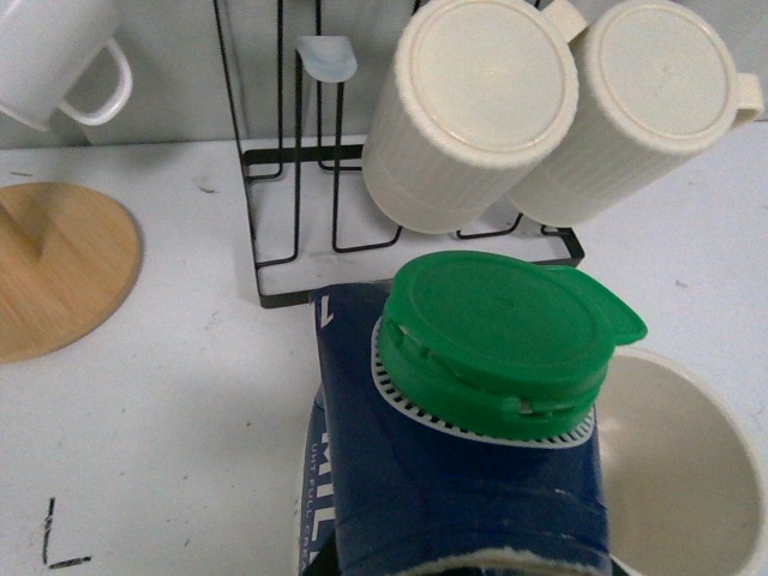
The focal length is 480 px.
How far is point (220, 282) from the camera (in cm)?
30.0
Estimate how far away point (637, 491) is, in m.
0.243
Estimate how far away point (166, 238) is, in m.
0.312
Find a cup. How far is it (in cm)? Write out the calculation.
Pixel: (663, 93)
Opposite edges: (573, 43), (658, 178)
Apparent size = sqrt((658 - 573)^2 + (178 - 43)^2) = 160 px
Real size: about 7.2 cm
Distance from the camera = focal length * real size / apparent size = 480 * 7.2 / 160 = 21.6 cm
